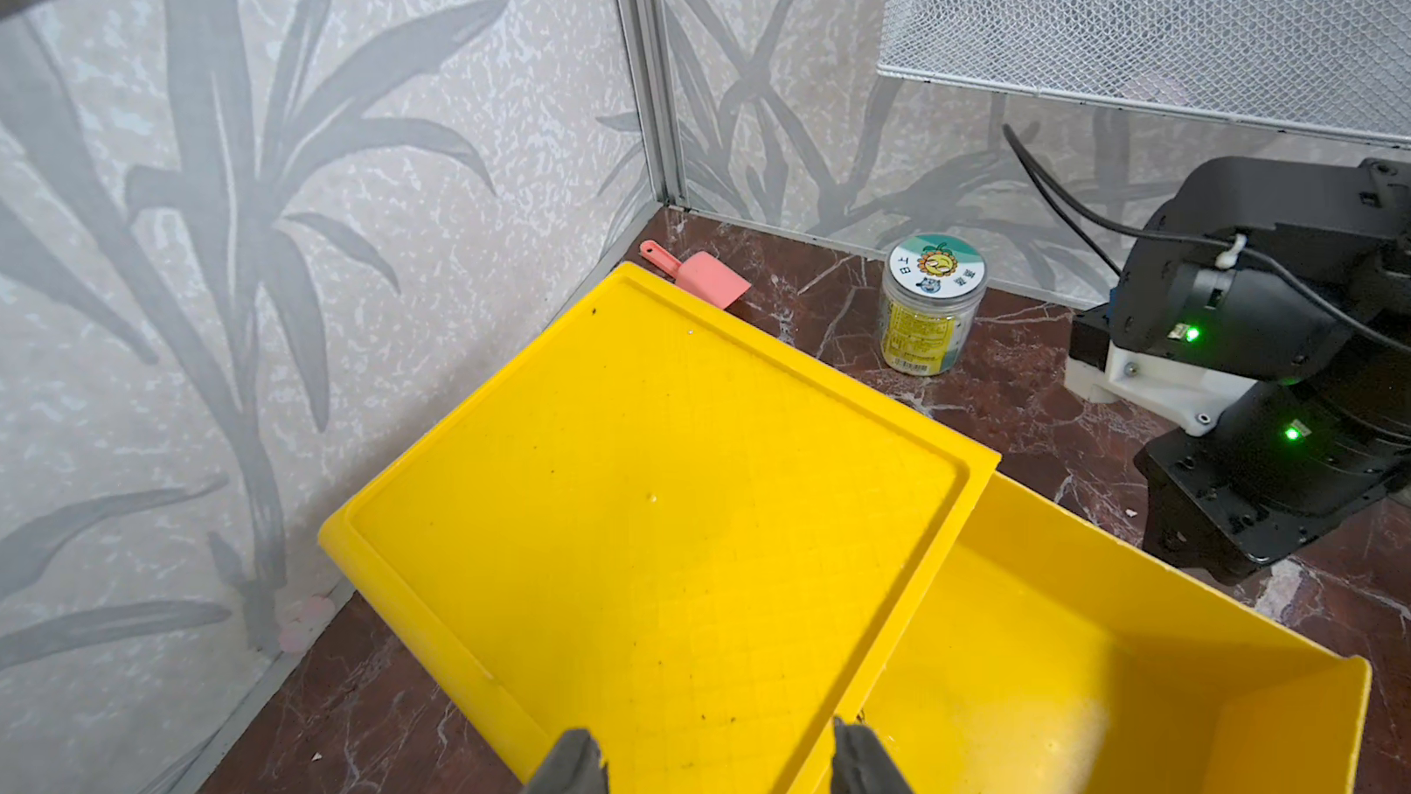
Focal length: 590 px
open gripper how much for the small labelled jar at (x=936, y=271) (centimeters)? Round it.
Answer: 8 cm
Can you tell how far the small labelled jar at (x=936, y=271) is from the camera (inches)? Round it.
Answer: 19 in
